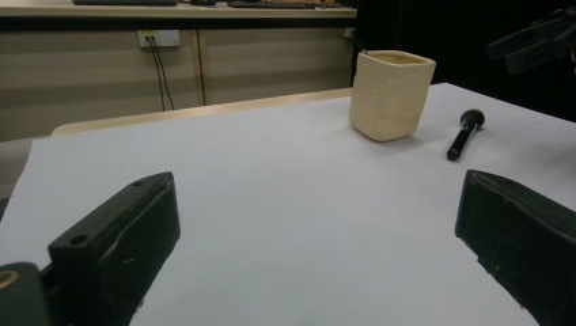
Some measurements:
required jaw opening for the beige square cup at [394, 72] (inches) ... 3.8
